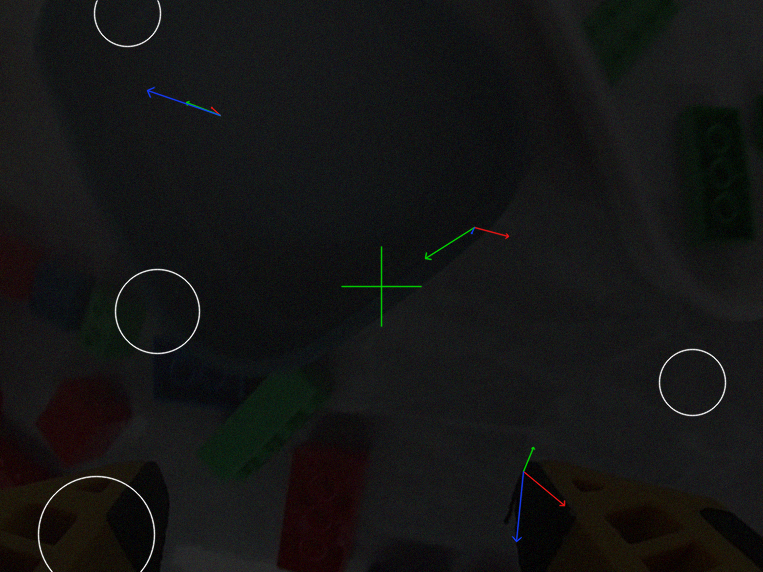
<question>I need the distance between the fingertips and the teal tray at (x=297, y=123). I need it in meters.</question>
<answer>0.203</answer>
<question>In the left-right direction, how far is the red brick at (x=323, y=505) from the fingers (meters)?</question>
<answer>left: 0.007</answer>
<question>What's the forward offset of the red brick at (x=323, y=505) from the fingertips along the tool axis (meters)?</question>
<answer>0.079</answer>
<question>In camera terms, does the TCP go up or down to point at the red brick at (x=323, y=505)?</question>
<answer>down</answer>
